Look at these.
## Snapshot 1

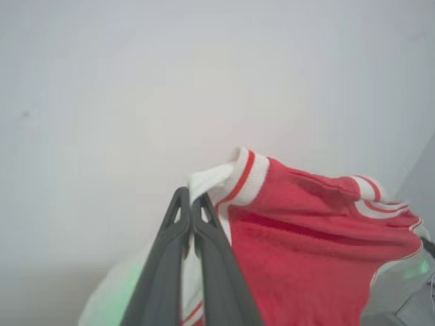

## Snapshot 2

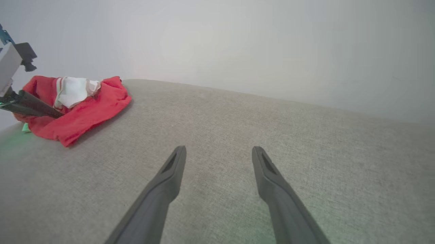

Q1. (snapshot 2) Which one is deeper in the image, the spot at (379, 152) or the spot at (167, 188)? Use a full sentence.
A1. Between the spot at (167, 188) and the spot at (379, 152), the more distant from the lens is the spot at (379, 152).

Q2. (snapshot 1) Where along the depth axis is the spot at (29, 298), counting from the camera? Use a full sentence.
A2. The depth of the spot at (29, 298) is 28.8 centimeters.

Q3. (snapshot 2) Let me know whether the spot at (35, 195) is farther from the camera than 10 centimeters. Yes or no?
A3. Yes

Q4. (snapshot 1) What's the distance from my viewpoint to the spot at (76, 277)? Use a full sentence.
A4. From the lens, the spot at (76, 277) is about 30.8 centimeters away.

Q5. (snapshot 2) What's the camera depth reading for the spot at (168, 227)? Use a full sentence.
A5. The estimated depth of the spot at (168, 227) from the camera is 12.5 centimeters.

